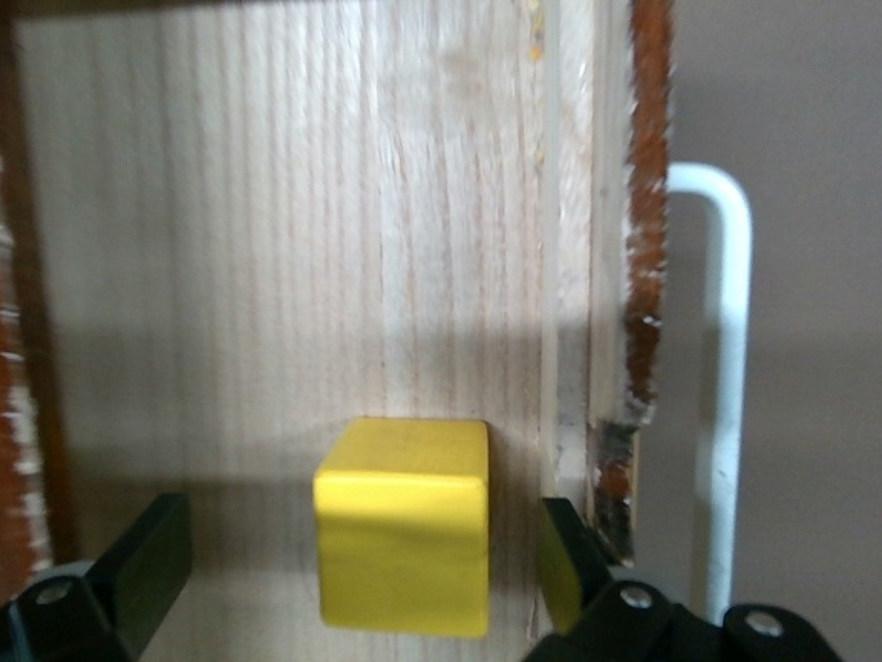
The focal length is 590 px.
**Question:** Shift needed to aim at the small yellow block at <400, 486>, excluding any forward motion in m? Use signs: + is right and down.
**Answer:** 0.008, -0.006

